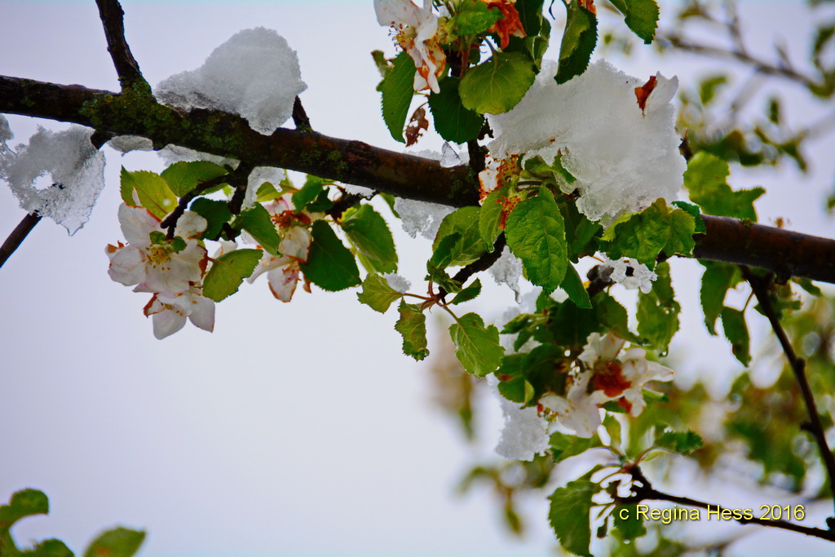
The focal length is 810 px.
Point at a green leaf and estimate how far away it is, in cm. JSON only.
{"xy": [538, 240], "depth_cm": 31.1}
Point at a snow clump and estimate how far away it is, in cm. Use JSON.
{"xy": [599, 137], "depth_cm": 32.7}
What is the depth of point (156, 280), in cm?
35.5
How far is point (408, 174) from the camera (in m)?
0.37
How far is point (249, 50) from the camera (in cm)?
35.9
